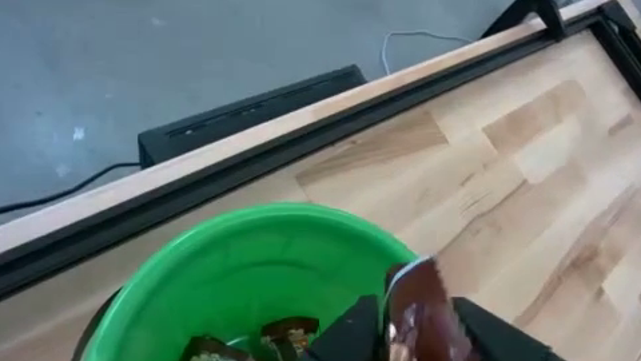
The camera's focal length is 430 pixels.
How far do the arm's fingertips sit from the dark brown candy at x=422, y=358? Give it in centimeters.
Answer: 2.7cm
